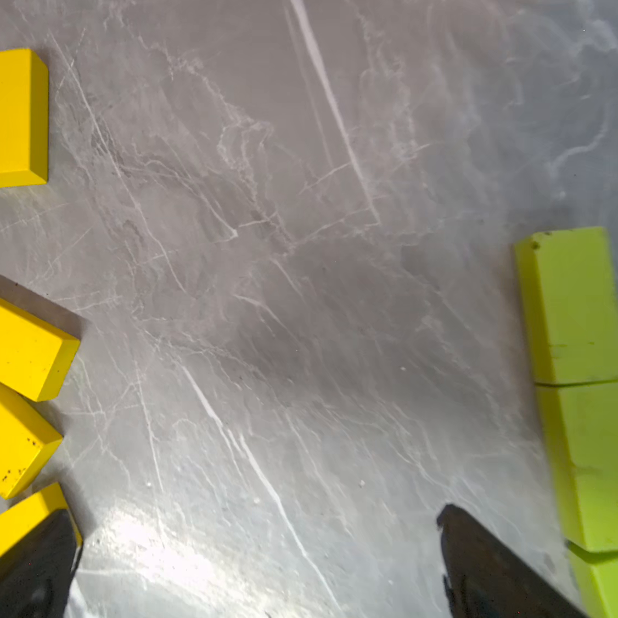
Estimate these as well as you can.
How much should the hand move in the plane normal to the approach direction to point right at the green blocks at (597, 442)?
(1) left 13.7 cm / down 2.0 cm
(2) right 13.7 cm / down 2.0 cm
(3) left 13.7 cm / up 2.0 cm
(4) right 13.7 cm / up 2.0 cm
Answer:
(2) right 13.7 cm / down 2.0 cm
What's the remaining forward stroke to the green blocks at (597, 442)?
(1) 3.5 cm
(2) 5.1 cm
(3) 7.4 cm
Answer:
(2) 5.1 cm
